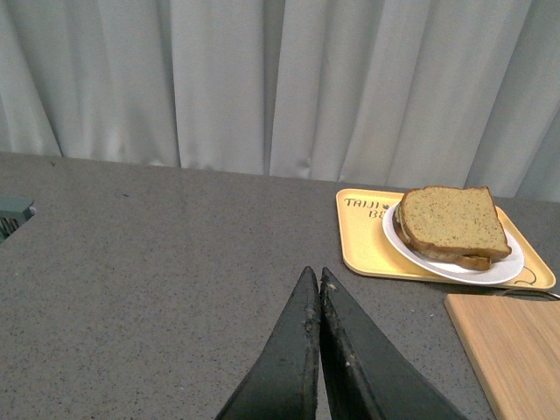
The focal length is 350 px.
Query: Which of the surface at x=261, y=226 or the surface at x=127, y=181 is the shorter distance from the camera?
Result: the surface at x=261, y=226
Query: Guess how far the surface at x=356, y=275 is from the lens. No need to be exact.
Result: 497 millimetres
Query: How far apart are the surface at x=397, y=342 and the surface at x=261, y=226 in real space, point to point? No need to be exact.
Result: 274 millimetres
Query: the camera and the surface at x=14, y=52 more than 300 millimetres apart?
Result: yes
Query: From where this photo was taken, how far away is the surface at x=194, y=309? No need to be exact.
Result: 425 millimetres
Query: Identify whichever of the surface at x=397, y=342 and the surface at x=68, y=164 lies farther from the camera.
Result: the surface at x=68, y=164
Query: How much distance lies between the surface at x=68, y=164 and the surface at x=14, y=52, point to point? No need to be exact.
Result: 214 millimetres
